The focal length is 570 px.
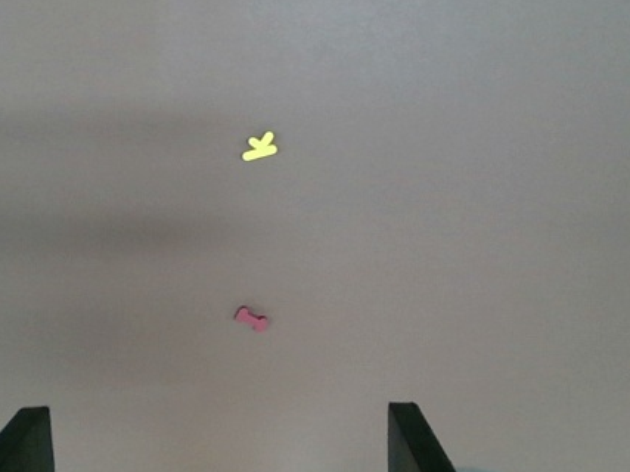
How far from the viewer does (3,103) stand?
1.678 ft

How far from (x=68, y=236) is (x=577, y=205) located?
0.519 m

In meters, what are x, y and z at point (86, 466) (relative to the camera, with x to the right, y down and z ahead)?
(-0.261, 0.264, 0.639)

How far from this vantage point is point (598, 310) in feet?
2.127

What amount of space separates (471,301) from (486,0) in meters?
0.303

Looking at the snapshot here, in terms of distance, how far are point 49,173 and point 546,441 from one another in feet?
2.042

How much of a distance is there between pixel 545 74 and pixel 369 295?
0.278m

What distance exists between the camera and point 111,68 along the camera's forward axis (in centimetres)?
51.4

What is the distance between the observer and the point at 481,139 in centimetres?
57.6

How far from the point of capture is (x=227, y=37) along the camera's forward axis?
20.41 inches

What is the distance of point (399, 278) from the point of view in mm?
611

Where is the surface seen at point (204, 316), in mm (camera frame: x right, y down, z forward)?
(-118, 85, 600)

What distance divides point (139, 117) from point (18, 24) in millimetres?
139

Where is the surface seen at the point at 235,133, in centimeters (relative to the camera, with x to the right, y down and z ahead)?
(-7.8, -10.0, 54.6)

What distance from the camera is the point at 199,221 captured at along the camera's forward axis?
569 mm

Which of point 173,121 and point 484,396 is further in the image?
point 484,396

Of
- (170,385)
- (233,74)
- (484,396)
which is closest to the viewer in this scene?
(233,74)

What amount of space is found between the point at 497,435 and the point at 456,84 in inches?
15.75

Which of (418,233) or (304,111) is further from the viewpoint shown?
(418,233)

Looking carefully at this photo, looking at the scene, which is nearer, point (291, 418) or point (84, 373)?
point (84, 373)

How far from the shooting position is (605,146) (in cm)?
59.3

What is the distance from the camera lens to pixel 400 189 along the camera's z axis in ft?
1.910

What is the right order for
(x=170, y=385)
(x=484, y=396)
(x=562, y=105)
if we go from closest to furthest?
(x=562, y=105) → (x=170, y=385) → (x=484, y=396)
